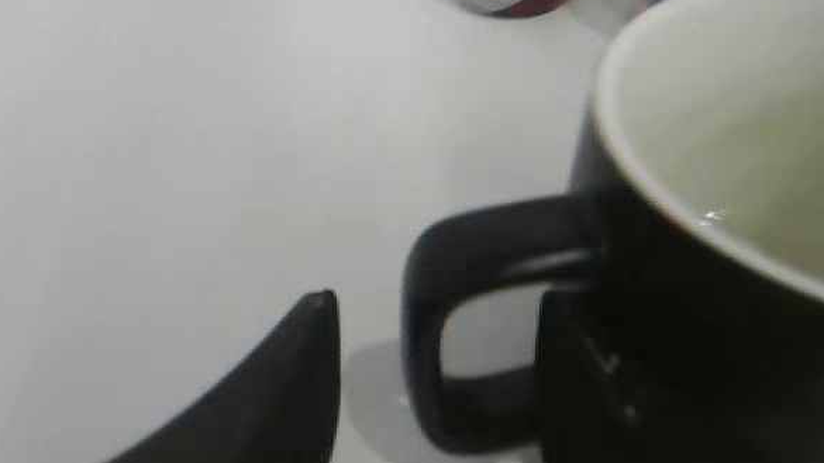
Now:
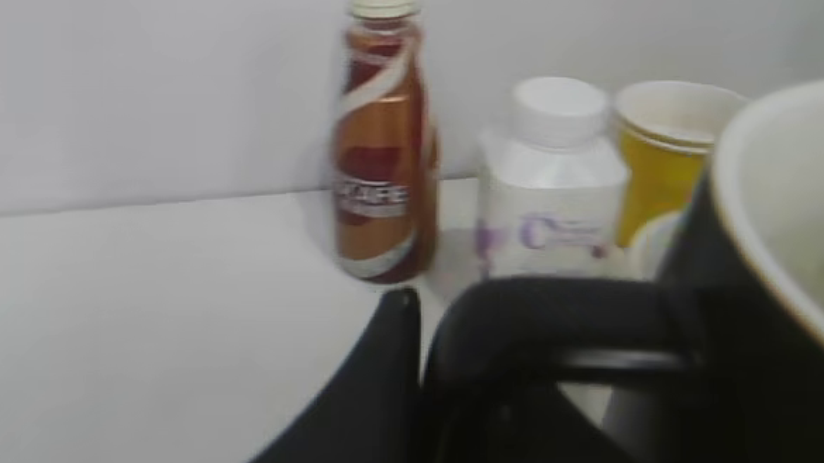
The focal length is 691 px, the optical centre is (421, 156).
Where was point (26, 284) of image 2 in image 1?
[89, 47]
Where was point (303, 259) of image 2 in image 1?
[413, 3]
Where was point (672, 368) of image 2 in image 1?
on the gripper
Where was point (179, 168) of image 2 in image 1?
out of view
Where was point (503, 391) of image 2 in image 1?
on the gripper
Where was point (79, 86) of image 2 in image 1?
out of view
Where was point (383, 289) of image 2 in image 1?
[521, 24]
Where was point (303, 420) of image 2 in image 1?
on the gripper
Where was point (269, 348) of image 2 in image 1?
[399, 87]
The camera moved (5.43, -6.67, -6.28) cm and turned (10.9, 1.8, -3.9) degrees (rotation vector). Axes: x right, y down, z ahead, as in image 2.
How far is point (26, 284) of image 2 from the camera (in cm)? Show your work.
Match in image 1: (89, 47)
Lens distortion: small
Corrected for the turn = (89, 47) rotated by (-10.9, -1.8, 3.9) degrees = (71, 156)
Shift in y = 156 - 284 = -128 px
Pixels from centre = 156 - 156 = 0 px
Depth = (focal length × move down - pixels from centre × move ahead) / shift = (691 × (-6.67) - 0 × (-6.28)) / (-128) = (-4608.97 - 0) / (-128) = -4608.97 / (-128) = 36.0 cm
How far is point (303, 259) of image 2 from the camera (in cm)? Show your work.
Match in image 1: (413, 3)
Lens distortion: small
Corrected for the turn = (413, 3) rotated by (-10.9, -1.8, 3.9) degrees = (397, 136)
Shift in y = 136 - 259 = -123 px
Pixels from centre = 136 - 156 = -20 px
Depth = (focal length × move down - pixels from centre × move ahead) / shift = (691 × (-6.67) - (-20) × (-6.28)) / (-123) = (-4608.97 - 125.6) / (-123) = -4734.57 / (-123) = 38.5 cm
